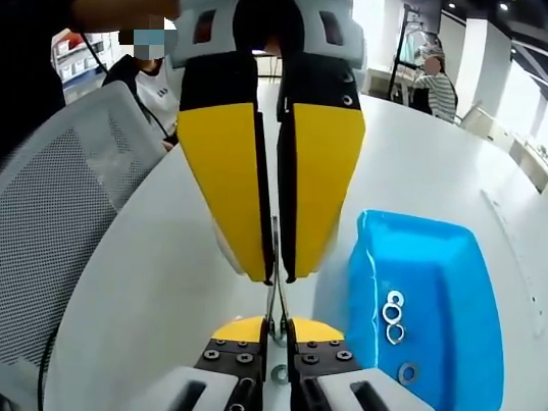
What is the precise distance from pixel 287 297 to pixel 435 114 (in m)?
2.187

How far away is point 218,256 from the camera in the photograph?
18.0 centimetres

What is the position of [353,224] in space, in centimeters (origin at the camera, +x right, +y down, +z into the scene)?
(8.0, 1.9, 20.8)

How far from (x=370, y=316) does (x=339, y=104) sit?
0.104m

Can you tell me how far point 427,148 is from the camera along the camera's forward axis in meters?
0.360

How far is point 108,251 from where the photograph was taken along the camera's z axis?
17.8 cm

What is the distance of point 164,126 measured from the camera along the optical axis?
2.462ft

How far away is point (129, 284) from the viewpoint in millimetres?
154

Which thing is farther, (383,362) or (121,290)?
(121,290)

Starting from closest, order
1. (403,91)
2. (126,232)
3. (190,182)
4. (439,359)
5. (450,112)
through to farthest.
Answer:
(439,359), (126,232), (190,182), (450,112), (403,91)

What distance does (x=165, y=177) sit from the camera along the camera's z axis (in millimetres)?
264

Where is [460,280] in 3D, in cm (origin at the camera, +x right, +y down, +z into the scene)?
(16.7, 6.4, 13.0)

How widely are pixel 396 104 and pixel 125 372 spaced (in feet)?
2.815

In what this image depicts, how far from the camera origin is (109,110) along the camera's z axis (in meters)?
0.228

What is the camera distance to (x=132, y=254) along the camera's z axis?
0.582ft

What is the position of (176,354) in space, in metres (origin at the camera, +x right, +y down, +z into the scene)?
(-0.072, 0.105, 0.116)

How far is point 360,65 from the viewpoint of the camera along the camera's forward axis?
0.058 meters

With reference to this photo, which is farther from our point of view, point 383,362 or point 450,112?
point 450,112

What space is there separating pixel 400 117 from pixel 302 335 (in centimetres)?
60.0

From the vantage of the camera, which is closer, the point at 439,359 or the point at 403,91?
the point at 439,359

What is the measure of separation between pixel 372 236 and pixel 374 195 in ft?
0.345

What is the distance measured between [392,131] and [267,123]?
0.873ft

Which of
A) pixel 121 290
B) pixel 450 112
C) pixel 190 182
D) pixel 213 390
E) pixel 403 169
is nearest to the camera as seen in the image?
pixel 213 390
